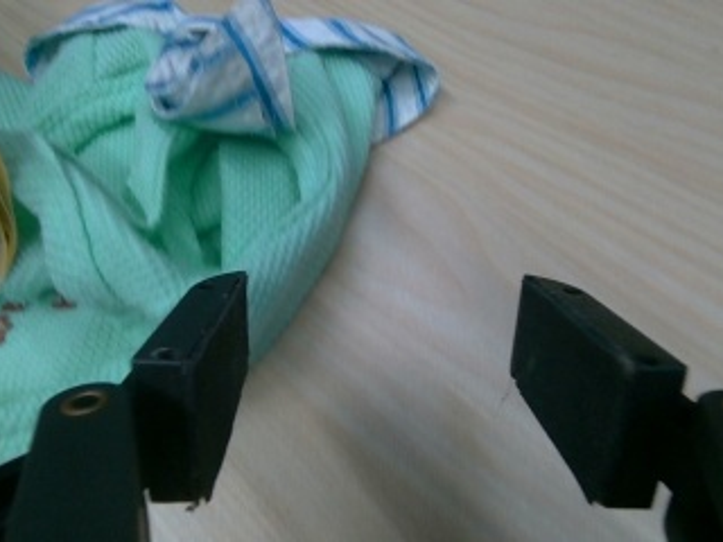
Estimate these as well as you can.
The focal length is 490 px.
- The spot at pixel (443, 504) and the spot at pixel (102, 168): which of them is farther from the lens?
- The spot at pixel (102, 168)
- Check the photo: how much farther is the spot at pixel (701, 48) than the spot at pixel (111, 197)? Give it in cm.
- 7.5 cm
- Guess how far the spot at pixel (584, 473) is from the lens. Give it in cm.
- 8.0 cm
- Tell me the distance between the spot at pixel (102, 168) and the spot at pixel (701, 48). Give it in cm.
- 23.0 cm
